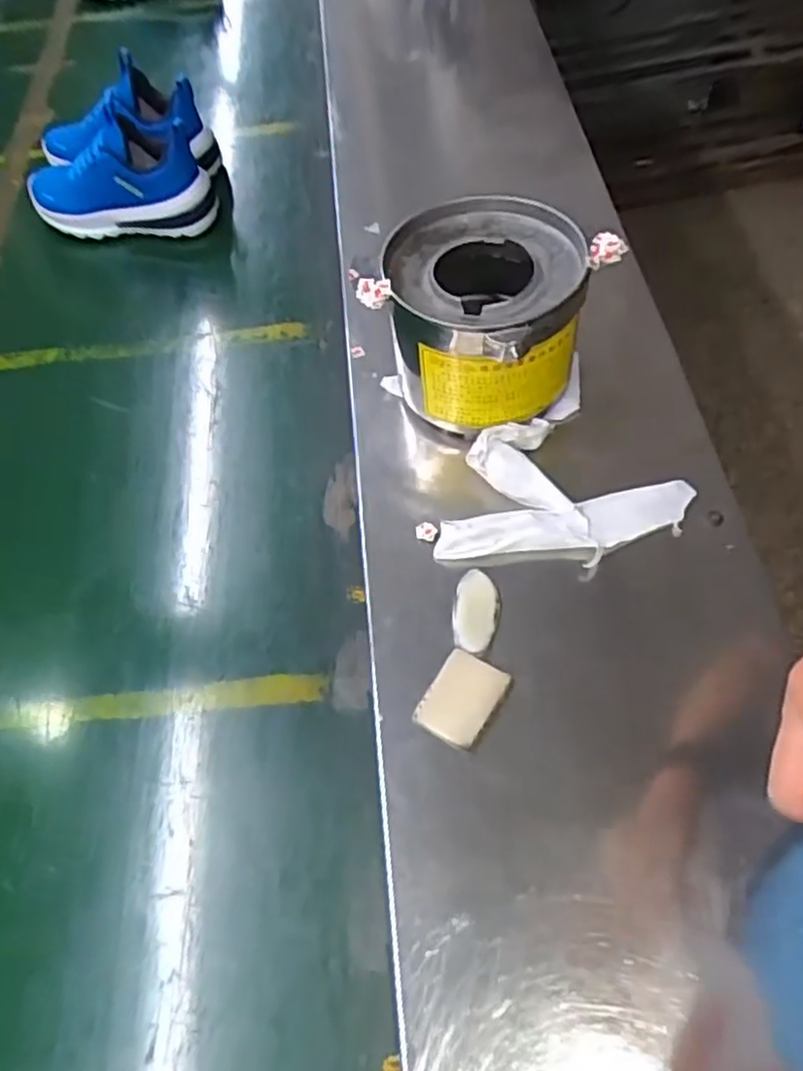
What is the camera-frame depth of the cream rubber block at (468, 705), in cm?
44.6
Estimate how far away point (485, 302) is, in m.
0.480
